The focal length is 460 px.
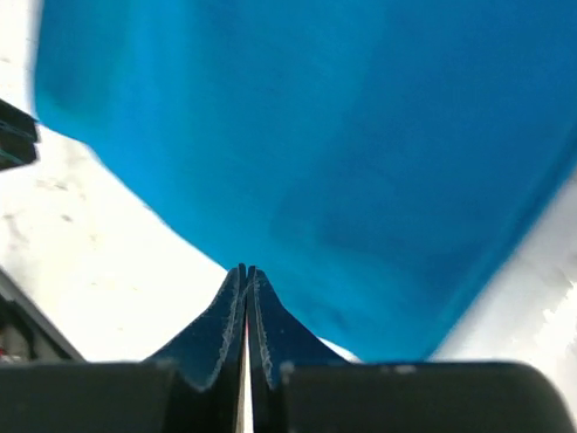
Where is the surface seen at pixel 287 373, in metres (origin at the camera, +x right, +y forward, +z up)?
(0.000, 0.035, -0.012)

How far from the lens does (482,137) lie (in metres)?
0.139

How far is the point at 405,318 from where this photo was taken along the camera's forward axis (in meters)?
0.170

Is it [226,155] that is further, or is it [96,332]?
[96,332]

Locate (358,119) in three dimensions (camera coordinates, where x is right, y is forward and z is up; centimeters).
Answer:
(2.4, 16.0, 3.3)

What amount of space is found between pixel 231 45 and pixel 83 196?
182 millimetres

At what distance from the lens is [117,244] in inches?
11.82

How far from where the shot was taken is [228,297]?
0.116 metres

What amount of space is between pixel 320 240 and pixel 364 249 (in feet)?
0.060

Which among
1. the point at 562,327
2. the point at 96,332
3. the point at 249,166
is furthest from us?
the point at 96,332

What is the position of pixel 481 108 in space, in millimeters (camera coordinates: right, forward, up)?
(56, 137, 31)

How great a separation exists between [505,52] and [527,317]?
86 mm

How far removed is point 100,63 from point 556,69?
0.632 feet

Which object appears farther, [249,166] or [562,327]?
[249,166]

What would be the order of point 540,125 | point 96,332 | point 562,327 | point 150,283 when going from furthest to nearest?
point 96,332 → point 150,283 → point 562,327 → point 540,125

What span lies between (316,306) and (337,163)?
60mm

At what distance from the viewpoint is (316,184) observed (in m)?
0.175

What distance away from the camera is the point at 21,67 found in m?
0.306

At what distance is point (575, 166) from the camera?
0.136 m

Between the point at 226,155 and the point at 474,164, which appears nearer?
the point at 474,164

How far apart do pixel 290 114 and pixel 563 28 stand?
0.088 metres

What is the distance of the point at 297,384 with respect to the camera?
3.3 cm

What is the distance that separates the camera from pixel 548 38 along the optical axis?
125 millimetres
